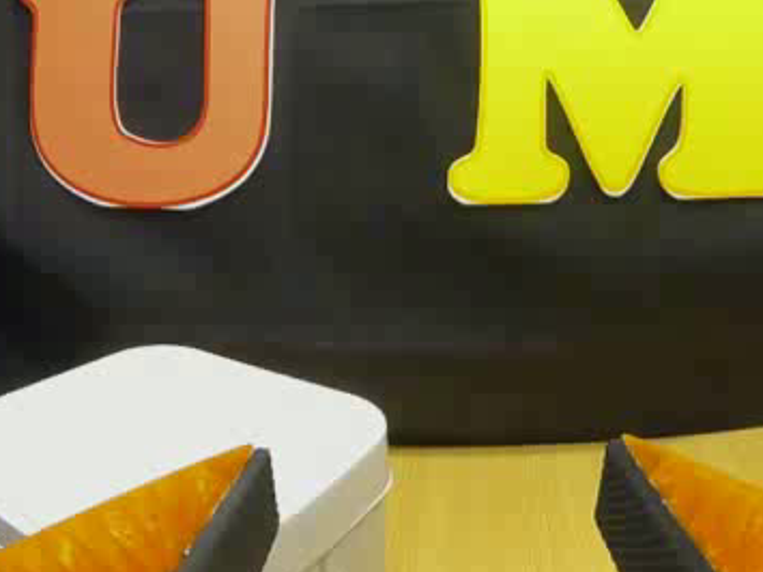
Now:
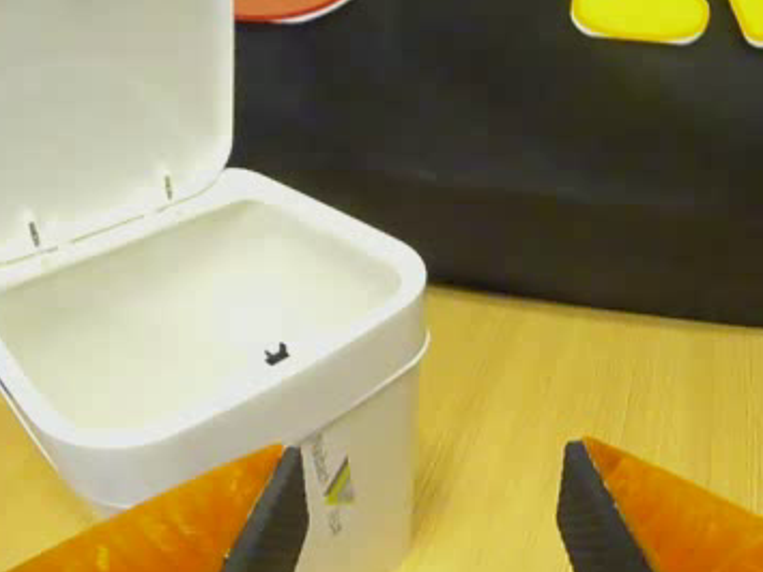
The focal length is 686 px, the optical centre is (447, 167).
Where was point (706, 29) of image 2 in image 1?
[567, 187]
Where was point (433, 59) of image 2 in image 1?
[321, 232]
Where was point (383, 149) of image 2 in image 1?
[280, 320]
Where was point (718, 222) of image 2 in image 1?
[599, 353]
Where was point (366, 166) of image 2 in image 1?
[264, 337]
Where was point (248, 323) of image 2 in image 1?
hidden
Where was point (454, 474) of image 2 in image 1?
out of view
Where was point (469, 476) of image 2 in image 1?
out of view
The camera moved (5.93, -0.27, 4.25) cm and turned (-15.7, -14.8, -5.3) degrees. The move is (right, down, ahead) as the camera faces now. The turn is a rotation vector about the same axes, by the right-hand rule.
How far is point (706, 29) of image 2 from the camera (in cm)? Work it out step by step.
In image 1: (567, 187)
Lens distortion: too large to triangulate
Depth by eye ≈ 49.7 cm
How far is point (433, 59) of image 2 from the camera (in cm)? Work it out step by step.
In image 1: (321, 232)
Lens distortion: too large to triangulate
Depth by eye ≈ 56.7 cm
